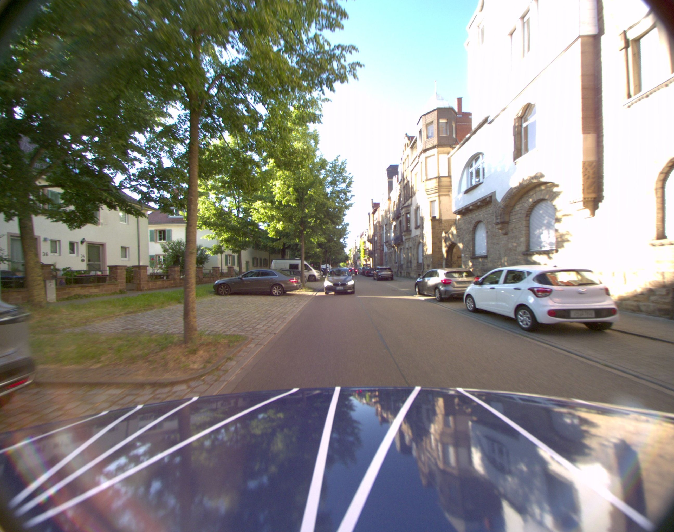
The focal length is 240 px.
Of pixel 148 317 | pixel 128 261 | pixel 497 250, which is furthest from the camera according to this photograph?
pixel 128 261

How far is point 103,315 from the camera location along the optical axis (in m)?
7.52

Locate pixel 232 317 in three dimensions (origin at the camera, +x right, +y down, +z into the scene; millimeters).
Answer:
(-3559, 1633, 7954)

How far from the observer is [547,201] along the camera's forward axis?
29.6 ft

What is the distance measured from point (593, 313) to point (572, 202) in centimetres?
472

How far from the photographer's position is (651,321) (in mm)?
6013

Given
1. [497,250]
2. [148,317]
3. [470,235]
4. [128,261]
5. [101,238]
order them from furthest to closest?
[128,261] > [101,238] > [470,235] > [497,250] > [148,317]

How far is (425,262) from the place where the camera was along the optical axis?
22.4 m

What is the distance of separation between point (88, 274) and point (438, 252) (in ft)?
80.2

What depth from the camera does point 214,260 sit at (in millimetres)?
26221

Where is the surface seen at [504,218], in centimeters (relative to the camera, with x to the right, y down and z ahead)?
(770, -234, 1097)

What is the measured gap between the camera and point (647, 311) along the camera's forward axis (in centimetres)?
608

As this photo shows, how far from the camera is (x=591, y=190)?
724 centimetres

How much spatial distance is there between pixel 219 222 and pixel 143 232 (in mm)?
6591

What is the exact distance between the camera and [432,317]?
7971 millimetres

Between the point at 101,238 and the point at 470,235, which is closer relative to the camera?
the point at 470,235

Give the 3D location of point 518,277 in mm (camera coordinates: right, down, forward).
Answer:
(4427, 216, 5816)

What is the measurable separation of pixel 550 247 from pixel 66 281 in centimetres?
2384

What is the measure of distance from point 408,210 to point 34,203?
86.7 feet

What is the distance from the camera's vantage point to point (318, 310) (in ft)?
30.9

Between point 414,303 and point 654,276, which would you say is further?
point 414,303

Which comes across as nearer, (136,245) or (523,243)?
(523,243)

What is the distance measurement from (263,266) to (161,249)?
648 inches
